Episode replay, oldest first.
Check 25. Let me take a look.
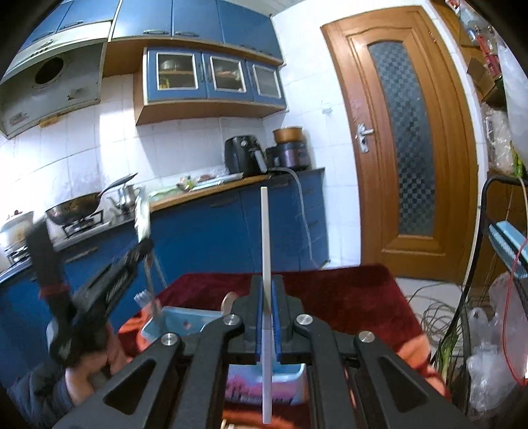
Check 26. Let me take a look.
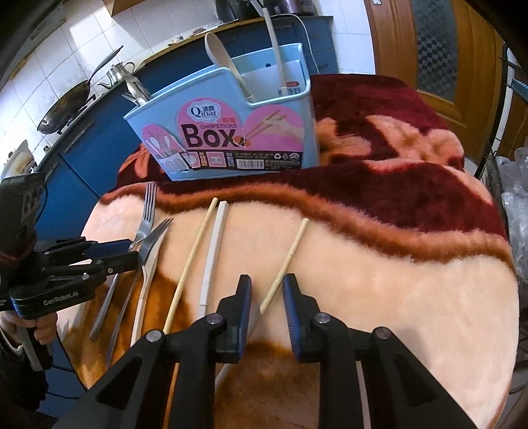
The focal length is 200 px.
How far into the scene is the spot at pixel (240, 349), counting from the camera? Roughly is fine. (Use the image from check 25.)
about 67 mm

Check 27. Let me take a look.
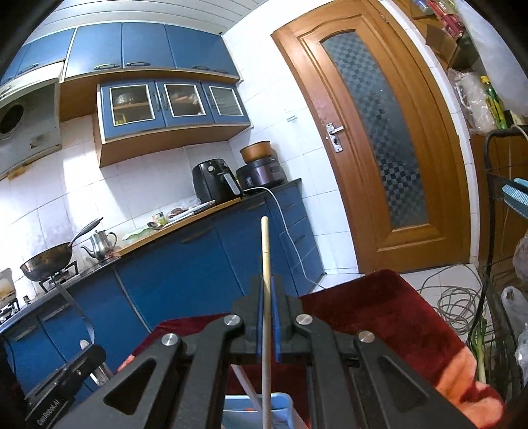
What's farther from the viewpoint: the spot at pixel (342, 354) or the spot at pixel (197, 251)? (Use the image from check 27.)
the spot at pixel (197, 251)

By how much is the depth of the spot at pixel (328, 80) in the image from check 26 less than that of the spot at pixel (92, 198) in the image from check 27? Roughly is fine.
549 mm

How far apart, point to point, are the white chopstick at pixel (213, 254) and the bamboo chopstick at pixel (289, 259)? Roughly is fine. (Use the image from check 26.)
about 58 mm

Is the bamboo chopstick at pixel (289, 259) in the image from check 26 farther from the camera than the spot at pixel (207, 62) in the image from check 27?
no

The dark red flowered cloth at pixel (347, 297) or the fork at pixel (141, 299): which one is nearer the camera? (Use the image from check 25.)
the fork

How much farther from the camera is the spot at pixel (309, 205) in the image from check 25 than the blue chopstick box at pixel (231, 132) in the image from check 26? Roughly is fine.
1231 mm

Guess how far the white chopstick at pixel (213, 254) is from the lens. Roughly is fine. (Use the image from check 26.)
about 149 mm

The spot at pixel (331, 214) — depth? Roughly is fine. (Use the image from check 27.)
about 1371 mm

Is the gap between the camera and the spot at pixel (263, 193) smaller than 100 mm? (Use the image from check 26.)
no

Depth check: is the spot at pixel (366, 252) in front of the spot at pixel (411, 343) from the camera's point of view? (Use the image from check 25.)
no

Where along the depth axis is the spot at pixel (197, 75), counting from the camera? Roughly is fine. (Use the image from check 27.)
about 1044 mm

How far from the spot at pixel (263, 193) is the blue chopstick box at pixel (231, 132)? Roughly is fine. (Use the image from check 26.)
about 61 mm

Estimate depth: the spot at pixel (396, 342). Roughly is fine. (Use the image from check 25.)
about 217 mm

